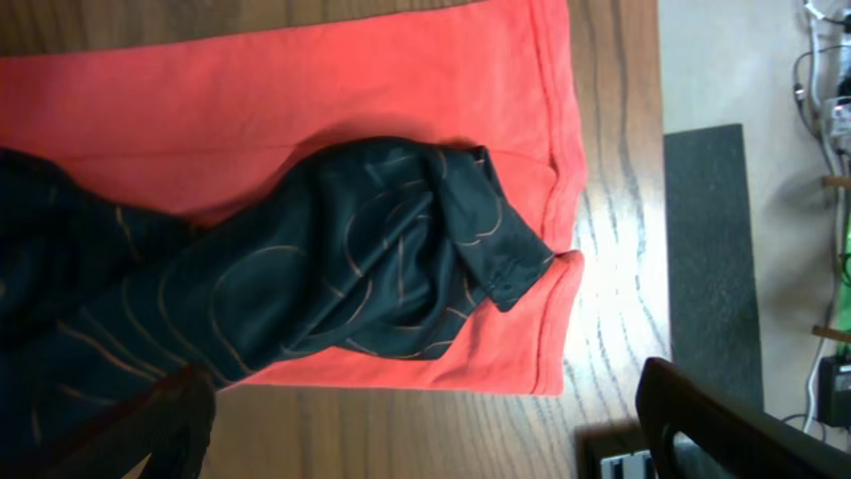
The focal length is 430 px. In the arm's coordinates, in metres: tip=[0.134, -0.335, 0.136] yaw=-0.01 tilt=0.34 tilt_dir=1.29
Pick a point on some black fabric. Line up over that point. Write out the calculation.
Black fabric: pixel (355, 265)
Where the gripper would land: (399, 281)
Offset right in the picture ≈ -0.021 m
Offset up in the picture ≈ 0.010 m
Picture right, in the arm's axes = (cos(yaw), sin(yaw)) = (cos(-0.01), sin(-0.01)) = (1.000, -0.010)
Picture up, in the arm's axes = (-sin(yaw), cos(yaw)) = (0.010, 1.000)
Move = offset right · picture right + offset up · picture up = -0.021 · (1.000, -0.010) + 0.010 · (0.010, 1.000) = (-0.021, 0.010) m
Target = tip + move = (0.134, -0.335) + (-0.021, 0.010) = (0.113, -0.325) m
Length of the move = √((-0.021)² + 0.010²) = 0.023 m
Lined up to begin with (within 0.02 m)? 0.023 ≥ 0.02, so no
